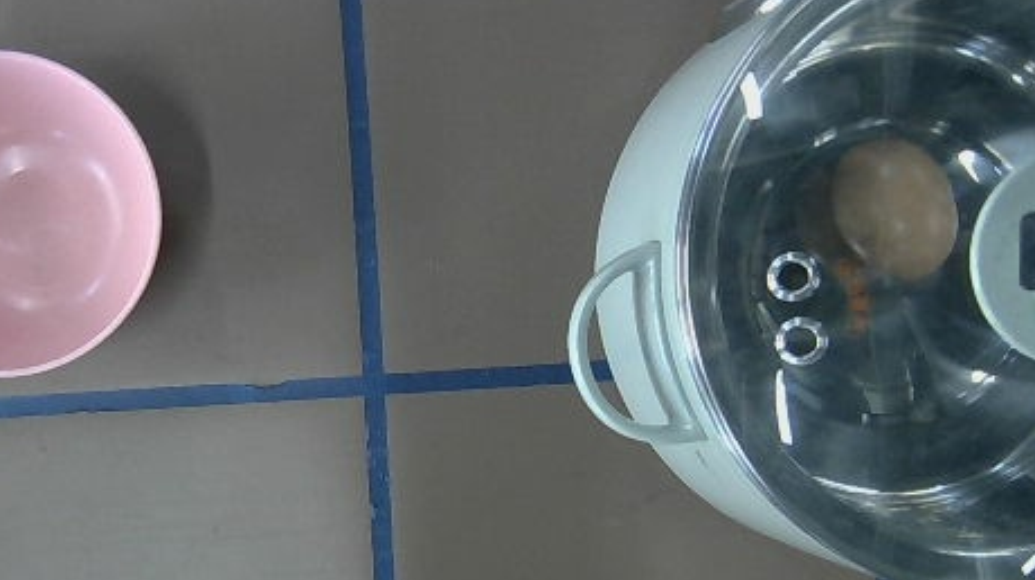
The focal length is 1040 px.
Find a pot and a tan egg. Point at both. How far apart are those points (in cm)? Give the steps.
Pot: at (838, 293), depth ≈ 42.7 cm
Tan egg: at (894, 207), depth ≈ 41.1 cm
Offset across the image ≈ 3.6 cm
Depth offset = 42.7 - 41.1 = 1.6 cm
Straight-line distance = √(offset across the image² + depth offset²) = √(3.6² + 1.6²) = 3.9 cm
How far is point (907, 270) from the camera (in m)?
0.416
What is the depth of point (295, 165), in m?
0.484
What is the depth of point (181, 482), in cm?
49.1
